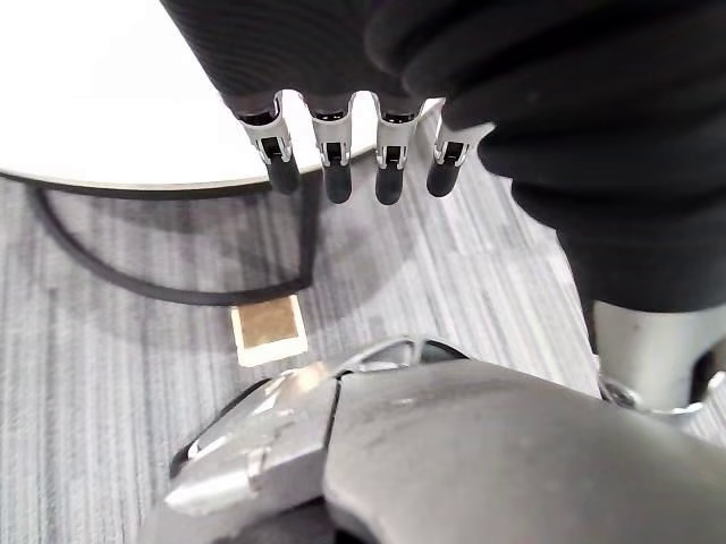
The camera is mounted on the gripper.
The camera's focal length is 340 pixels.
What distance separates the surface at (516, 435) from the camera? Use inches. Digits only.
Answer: 3.2
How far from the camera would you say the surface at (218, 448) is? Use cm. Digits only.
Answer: 10.1
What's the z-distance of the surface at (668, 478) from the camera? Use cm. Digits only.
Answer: 6.1
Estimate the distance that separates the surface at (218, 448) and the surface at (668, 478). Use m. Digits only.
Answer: 0.107
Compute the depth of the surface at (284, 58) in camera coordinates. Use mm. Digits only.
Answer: 67
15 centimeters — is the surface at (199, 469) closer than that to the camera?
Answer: Yes.
